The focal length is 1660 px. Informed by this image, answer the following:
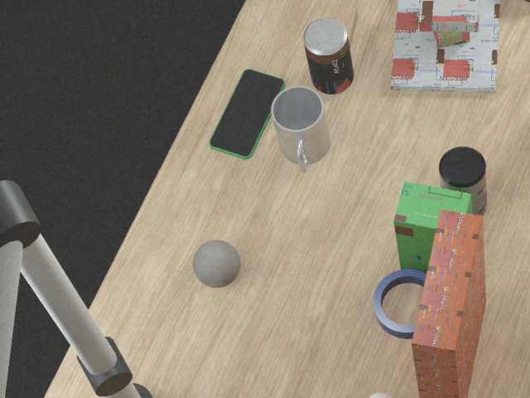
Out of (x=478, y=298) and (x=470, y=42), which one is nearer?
(x=478, y=298)

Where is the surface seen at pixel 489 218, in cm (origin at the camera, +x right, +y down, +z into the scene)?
(32.7, 2.8, 241.9)

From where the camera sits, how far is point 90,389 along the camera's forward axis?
238.2cm

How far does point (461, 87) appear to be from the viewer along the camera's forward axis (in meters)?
2.51

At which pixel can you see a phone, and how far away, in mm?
[246, 114], 2545 mm

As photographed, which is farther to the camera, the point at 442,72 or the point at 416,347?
the point at 442,72

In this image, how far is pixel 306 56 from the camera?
8.180ft

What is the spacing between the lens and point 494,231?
2409mm

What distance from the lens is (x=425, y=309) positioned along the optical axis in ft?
6.78

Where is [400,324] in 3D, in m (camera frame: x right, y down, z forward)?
(0.191, 0.177, 2.337)

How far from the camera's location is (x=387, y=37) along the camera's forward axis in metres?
2.58

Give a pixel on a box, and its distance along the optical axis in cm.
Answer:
(450, 308), 206.3 cm

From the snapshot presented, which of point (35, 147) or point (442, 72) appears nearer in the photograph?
point (442, 72)

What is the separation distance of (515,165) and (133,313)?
60.4cm

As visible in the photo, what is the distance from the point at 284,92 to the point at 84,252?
968 millimetres

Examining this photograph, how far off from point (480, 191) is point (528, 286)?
15.4 cm

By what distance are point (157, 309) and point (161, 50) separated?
3.815ft

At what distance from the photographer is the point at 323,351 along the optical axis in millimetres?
2360

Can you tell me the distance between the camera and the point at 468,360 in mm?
2225
